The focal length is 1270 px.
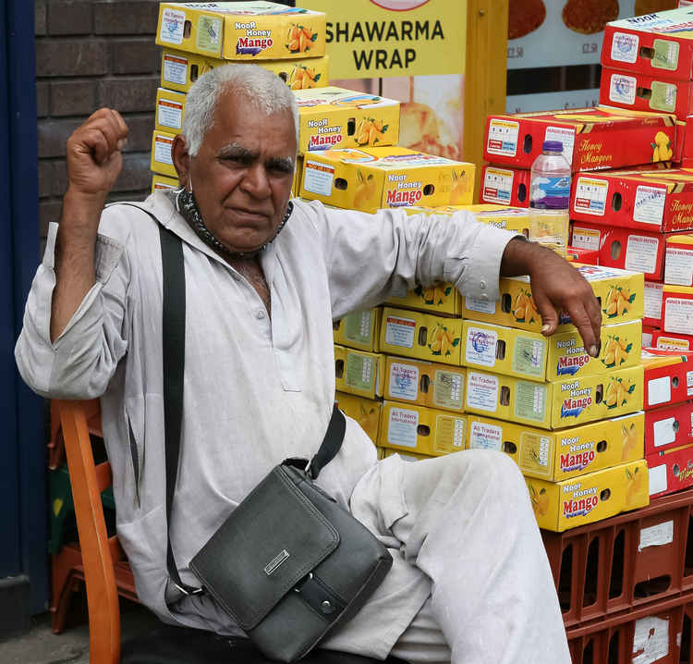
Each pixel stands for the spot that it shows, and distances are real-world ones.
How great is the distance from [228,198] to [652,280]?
5.76ft

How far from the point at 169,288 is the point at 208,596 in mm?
696

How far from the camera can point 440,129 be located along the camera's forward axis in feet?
20.3

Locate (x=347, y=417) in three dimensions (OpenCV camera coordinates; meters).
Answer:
(0.00, 0.23, 3.38)

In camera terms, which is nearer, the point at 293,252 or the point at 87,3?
the point at 293,252

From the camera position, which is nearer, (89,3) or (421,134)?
(89,3)

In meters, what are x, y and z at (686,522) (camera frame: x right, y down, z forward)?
(0.98, 0.55, 3.63)

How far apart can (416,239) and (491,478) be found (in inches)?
31.0

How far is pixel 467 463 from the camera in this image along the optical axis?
2.88 meters

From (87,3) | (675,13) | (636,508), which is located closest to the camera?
(636,508)

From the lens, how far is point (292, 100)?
303 cm

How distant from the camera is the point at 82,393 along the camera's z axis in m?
2.63

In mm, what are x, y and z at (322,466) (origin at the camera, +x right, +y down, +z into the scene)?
(-56, 321, 3027)

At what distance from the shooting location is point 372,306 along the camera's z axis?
3455 millimetres

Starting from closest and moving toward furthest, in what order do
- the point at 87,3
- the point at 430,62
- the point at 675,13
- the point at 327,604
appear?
1. the point at 327,604
2. the point at 87,3
3. the point at 675,13
4. the point at 430,62

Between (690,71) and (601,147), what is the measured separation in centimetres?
54

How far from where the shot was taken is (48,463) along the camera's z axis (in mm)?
3936

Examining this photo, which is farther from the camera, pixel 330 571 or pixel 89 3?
pixel 89 3

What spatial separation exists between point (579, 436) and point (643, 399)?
0.33m

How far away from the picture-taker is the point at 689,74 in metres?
4.52

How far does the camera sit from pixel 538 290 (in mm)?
3131

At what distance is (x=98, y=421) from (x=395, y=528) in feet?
2.45

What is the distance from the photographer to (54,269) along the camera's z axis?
257 centimetres
